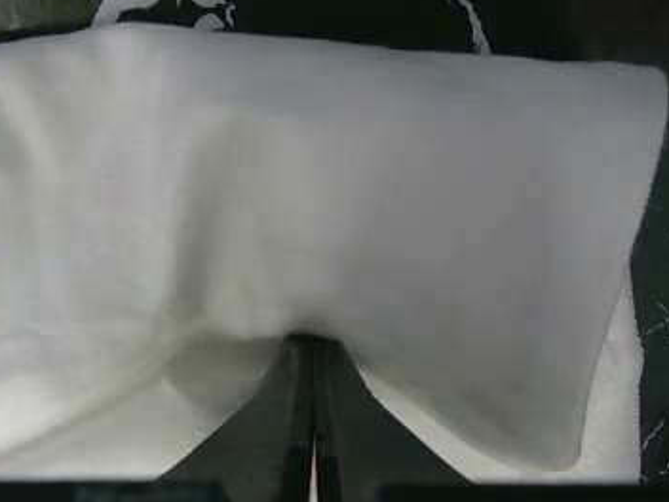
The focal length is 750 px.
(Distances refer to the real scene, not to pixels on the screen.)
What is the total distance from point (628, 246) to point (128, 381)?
0.098 m

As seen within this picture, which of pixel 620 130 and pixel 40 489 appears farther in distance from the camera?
pixel 620 130

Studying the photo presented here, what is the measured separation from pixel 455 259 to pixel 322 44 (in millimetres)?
47

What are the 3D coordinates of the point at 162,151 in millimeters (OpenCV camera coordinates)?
(-28, -16, 121)

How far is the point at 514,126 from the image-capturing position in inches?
4.93

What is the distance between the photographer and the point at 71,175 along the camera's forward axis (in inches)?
4.83

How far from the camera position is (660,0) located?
119 mm

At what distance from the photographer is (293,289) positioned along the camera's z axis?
0.139 meters

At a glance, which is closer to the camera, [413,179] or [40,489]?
[40,489]

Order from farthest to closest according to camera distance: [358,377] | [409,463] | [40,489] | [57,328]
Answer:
[57,328] > [358,377] > [409,463] > [40,489]

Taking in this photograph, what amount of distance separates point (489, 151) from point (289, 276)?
4.2 centimetres

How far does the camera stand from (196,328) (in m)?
0.142

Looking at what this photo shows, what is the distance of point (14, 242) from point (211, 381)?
0.046 meters

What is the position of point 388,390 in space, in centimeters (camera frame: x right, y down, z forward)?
(1.1, 2.8, 15.0)

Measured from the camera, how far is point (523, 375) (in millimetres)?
148

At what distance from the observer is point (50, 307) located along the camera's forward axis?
13.5 centimetres

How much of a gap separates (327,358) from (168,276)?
3.3 cm

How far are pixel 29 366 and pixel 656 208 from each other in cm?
12.3

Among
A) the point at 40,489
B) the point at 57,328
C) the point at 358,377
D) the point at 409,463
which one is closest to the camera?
the point at 40,489

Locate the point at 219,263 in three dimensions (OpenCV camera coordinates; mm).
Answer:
(-21, 2, 135)

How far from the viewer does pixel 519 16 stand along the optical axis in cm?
11.8

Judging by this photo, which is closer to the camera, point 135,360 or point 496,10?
point 496,10

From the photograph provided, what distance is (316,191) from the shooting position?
12.8cm
